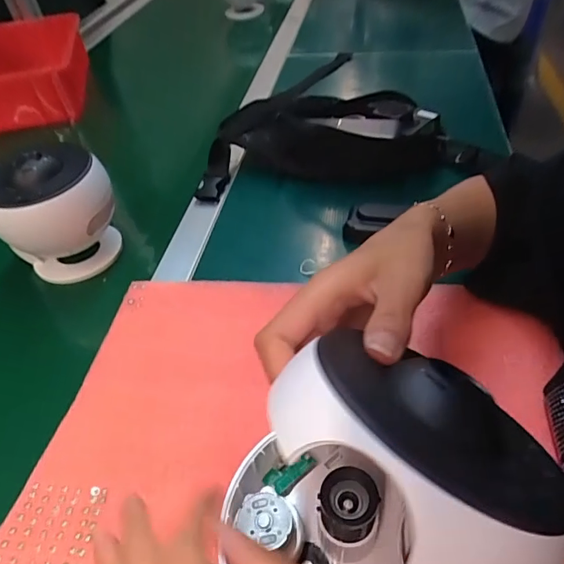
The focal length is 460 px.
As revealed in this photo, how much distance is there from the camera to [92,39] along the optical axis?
1247mm

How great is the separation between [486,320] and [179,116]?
121.6 cm

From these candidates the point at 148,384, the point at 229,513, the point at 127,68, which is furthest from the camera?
the point at 127,68

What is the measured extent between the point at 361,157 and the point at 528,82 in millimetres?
1485

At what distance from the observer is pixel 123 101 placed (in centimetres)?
133.9

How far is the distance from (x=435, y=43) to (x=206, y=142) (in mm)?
682

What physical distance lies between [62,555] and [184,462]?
0.288ft

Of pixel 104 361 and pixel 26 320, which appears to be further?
pixel 26 320

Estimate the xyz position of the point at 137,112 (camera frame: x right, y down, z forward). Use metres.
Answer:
(-0.418, -0.490, 1.352)

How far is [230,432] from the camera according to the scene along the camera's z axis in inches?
13.03

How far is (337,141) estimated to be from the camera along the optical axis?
1.672ft

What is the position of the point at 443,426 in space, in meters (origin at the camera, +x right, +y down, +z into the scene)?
(0.054, 0.048, 0.150)

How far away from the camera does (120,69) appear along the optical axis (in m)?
1.279

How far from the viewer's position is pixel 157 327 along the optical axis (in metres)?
0.404

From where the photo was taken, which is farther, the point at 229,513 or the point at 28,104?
the point at 28,104

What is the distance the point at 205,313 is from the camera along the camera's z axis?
1.352ft

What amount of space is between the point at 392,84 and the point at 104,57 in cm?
85.7

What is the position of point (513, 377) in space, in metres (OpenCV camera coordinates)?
(0.176, 0.073, 0.342)

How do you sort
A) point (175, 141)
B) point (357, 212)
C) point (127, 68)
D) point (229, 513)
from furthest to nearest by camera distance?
point (175, 141) > point (127, 68) > point (357, 212) > point (229, 513)

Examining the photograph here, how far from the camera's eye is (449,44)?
1.145 m

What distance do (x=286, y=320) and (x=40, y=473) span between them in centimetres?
23.4

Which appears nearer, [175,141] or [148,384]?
[148,384]

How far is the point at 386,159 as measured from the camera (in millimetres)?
512
